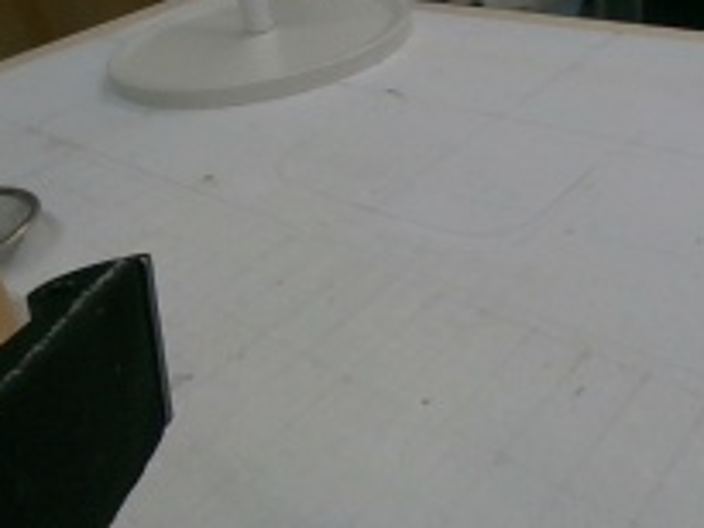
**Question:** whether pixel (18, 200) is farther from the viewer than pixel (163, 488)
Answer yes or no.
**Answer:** yes

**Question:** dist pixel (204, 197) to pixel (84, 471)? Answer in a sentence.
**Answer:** I'd say 11.5 in.

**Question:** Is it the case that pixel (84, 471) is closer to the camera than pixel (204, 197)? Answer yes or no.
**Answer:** yes

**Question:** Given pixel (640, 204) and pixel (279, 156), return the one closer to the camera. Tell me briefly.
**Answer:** Should be pixel (640, 204).

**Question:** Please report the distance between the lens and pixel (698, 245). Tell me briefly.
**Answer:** 10.0 in, roughly.

